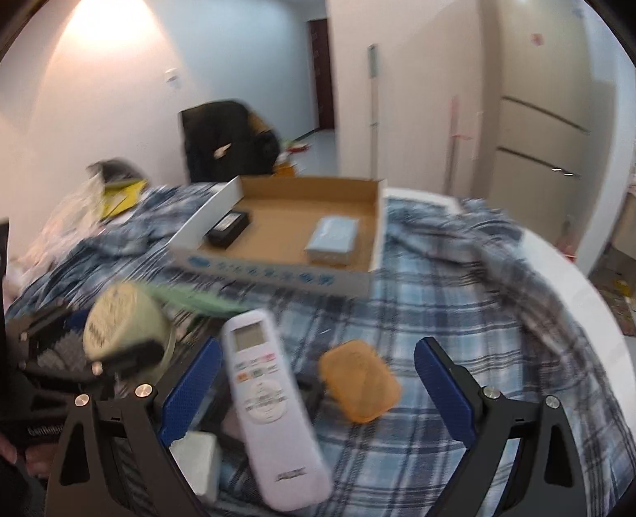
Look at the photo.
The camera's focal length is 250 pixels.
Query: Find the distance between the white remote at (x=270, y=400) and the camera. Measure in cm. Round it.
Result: 13 cm
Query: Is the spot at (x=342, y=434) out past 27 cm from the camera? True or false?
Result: false
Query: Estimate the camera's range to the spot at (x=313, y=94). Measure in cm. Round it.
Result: 370 cm
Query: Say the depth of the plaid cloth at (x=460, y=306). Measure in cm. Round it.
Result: 22 cm
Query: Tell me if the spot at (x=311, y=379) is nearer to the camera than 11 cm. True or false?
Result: false
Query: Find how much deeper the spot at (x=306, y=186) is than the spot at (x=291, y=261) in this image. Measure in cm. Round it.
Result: 9 cm
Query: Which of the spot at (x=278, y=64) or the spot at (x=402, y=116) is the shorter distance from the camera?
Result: the spot at (x=402, y=116)
